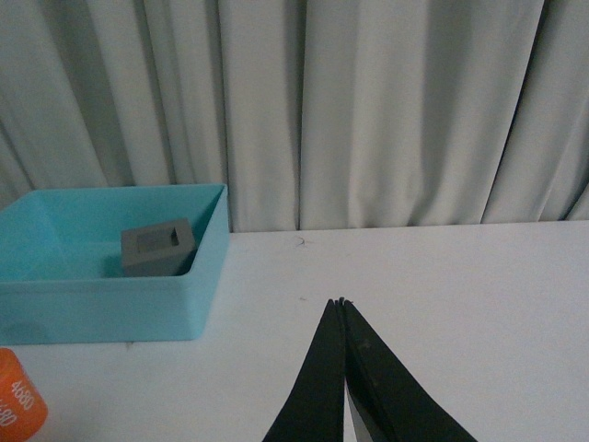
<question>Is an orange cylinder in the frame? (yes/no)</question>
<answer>Yes</answer>
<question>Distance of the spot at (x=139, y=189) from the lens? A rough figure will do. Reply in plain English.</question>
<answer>It's 0.56 metres away.</answer>
